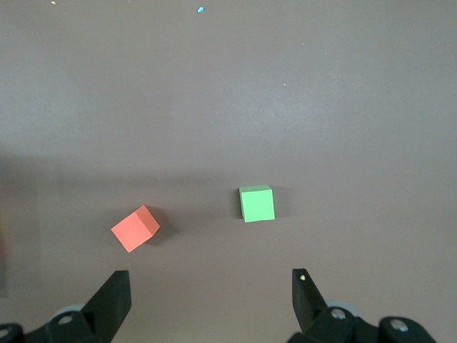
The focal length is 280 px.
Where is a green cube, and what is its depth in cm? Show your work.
Pixel: (258, 207)
Edges: (241, 205), (273, 201)
Span in pixels = √((273 - 241)² + (205 - 201)²) = 32 px
Physical span ≈ 6.0 cm
Distance = focal length · physical span / span in pixels = 280 · 6.0 / 32 = 52.5 cm
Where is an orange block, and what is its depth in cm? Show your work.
Pixel: (140, 225)
Edges: (119, 240), (153, 217)
Span in pixels = √((153 - 119)² + (240 - 217)²) = 41 px
Physical span ≈ 7.9 cm
Distance = focal length · physical span / span in pixels = 280 · 7.9 / 41 = 54.0 cm
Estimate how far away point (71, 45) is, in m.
0.549
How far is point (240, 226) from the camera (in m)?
0.599
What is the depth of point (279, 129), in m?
0.572
